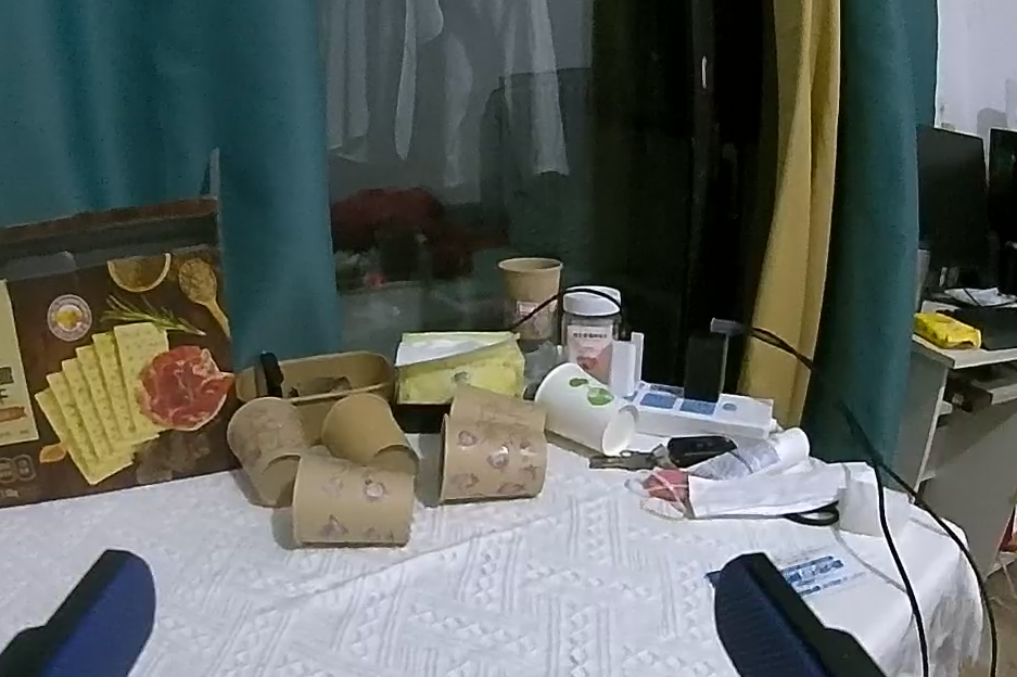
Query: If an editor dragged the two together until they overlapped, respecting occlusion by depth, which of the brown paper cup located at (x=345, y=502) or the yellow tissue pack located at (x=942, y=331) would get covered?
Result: The yellow tissue pack
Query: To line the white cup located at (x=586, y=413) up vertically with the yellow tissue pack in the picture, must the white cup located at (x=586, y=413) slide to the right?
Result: Yes
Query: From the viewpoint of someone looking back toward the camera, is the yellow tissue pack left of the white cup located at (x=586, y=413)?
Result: Yes
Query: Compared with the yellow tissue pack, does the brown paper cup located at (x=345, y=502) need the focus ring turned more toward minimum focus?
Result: Yes
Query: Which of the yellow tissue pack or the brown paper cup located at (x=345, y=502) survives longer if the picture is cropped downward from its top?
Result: The brown paper cup
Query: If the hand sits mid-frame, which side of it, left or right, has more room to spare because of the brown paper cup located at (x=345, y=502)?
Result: Right
